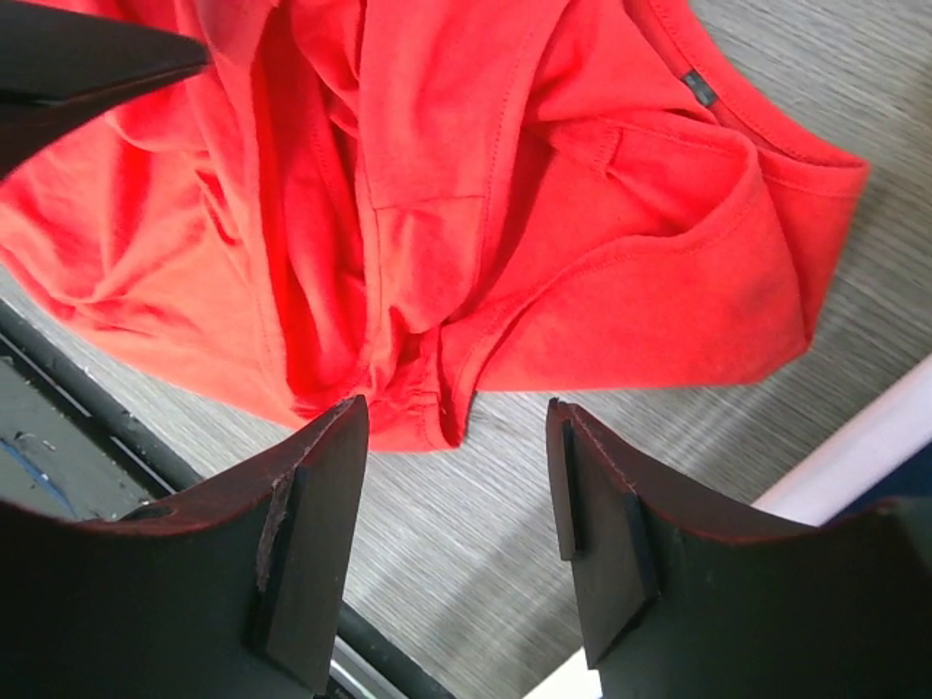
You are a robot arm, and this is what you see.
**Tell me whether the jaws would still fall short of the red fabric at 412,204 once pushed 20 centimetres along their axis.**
no

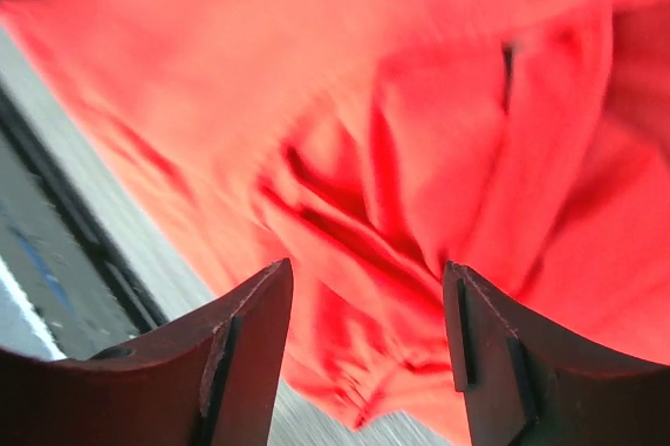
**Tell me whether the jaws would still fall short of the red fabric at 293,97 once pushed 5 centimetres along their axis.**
yes

